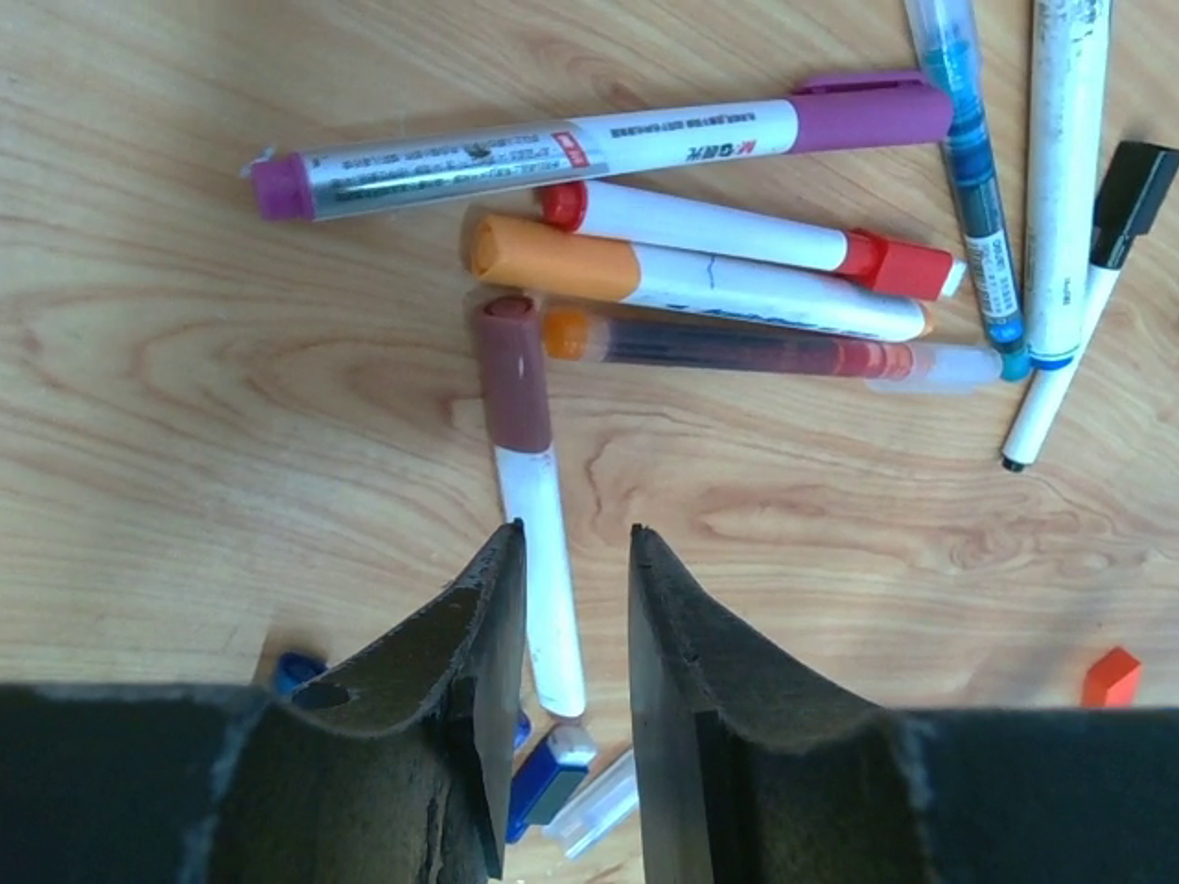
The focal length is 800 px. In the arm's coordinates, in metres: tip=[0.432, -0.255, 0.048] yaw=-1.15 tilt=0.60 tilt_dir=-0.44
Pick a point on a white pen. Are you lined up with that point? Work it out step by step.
White pen: pixel (1067, 105)
Spot straight below the gripper: (522, 476)
Error right in the picture ≈ 0.134 m
Error up in the picture ≈ 0.070 m
Picture right, in the arm's axes = (cos(yaw), sin(yaw)) = (cos(-1.15), sin(-1.15)) = (0.408, -0.913)
Picture up, in the arm's axes = (-sin(yaw), cos(yaw)) = (0.913, 0.408)
Move = error right * picture right + error up * picture up = 0.134 * (0.408, -0.913) + 0.070 * (0.913, 0.408) = (0.119, -0.094) m
Goal = tip + move = (0.432, -0.255) + (0.119, -0.094) = (0.551, -0.349) m
Distance to move = sqrt(0.119^2 + (-0.094)^2) = 0.152 m
Lined up (within 0.02 m)? 0.152 >= 0.02, so no
